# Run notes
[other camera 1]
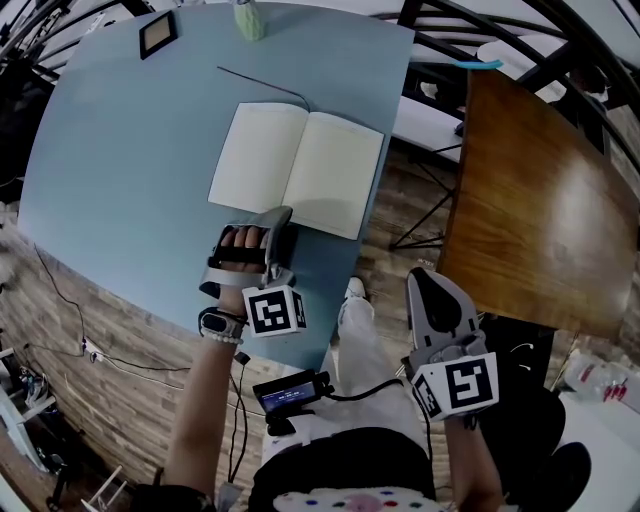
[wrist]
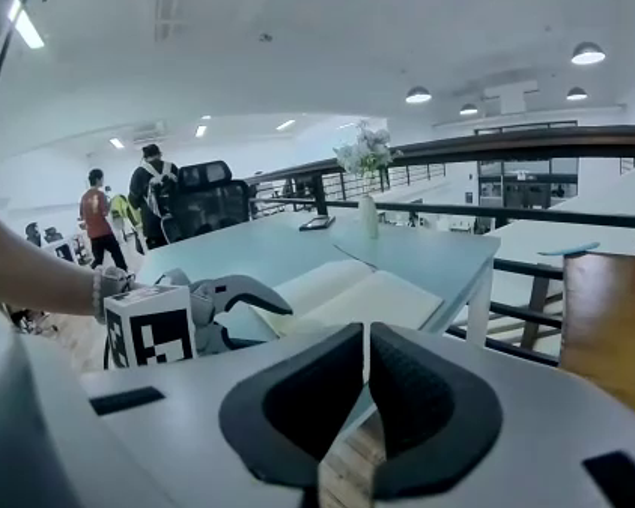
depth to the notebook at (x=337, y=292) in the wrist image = 1.3 ft.
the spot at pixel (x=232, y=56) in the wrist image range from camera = 8.4 ft.
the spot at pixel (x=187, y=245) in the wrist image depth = 3.4 ft.
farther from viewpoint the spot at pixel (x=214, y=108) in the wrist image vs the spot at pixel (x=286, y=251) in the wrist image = The spot at pixel (x=214, y=108) in the wrist image.
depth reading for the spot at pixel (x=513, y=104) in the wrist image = 9.8 ft.
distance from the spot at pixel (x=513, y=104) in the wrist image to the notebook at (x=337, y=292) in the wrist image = 18.6 ft.
